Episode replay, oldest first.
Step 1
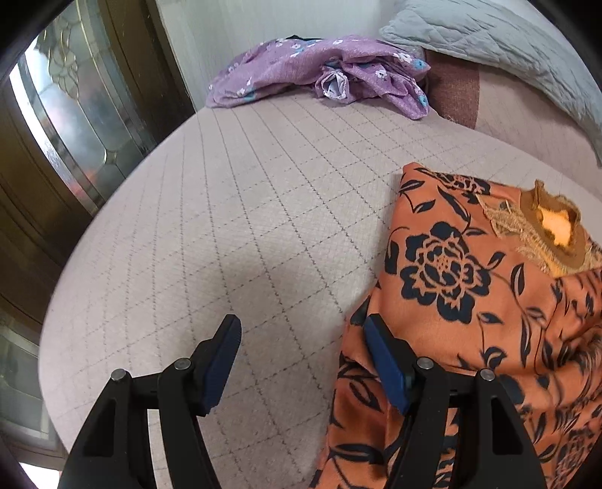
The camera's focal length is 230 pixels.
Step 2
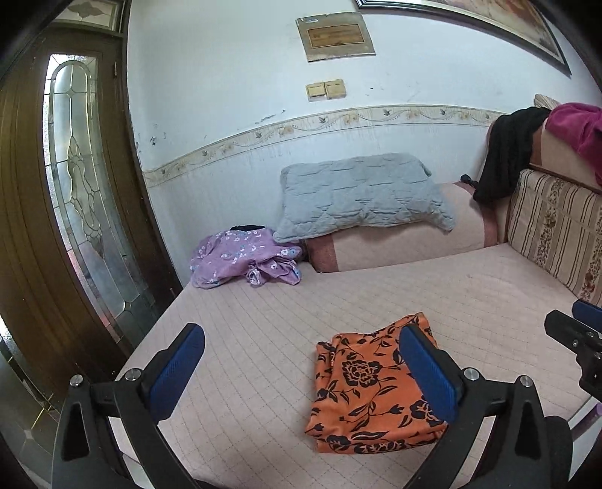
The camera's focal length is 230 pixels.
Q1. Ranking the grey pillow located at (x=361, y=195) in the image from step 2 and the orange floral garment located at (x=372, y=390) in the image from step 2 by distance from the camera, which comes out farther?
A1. The more distant is the grey pillow.

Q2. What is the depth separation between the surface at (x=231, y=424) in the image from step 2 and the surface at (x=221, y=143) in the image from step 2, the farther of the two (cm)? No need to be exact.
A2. Just about 64 centimetres.

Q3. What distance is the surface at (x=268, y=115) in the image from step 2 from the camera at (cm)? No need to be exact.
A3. Roughly 90 centimetres.

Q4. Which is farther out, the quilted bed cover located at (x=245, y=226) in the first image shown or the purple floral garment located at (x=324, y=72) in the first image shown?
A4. The purple floral garment is deeper.

